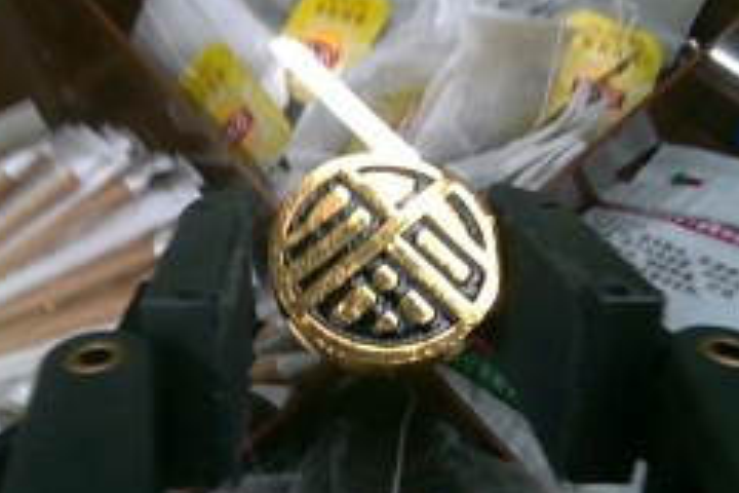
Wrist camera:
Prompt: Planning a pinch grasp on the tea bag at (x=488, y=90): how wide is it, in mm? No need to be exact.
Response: Approximately 24 mm.

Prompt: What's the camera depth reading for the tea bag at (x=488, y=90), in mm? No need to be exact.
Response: Approximately 151 mm.

